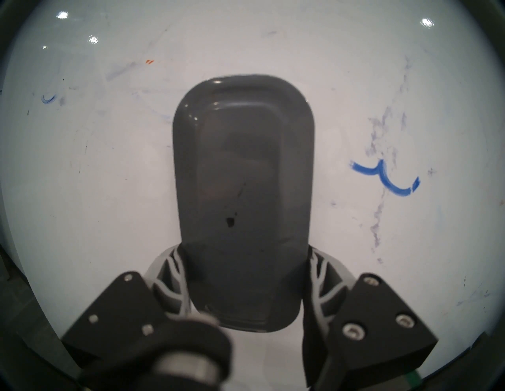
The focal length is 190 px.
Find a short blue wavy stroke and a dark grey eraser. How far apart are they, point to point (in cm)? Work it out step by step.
Short blue wavy stroke: pixel (385, 177), depth: about 8.9 cm
Dark grey eraser: pixel (243, 177), depth: about 7.7 cm
Difference in the image plane: about 7.0 cm
Depth difference = 8.9 - 7.7 = 1.2 cm
Distance = sqrt(difference in the image plane^2 + depth difference^2) = sqrt(7.0^2 + 1.2^2) = 7.1 cm
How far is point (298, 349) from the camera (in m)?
0.135
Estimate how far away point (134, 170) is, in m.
0.110
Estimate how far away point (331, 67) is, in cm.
7.9
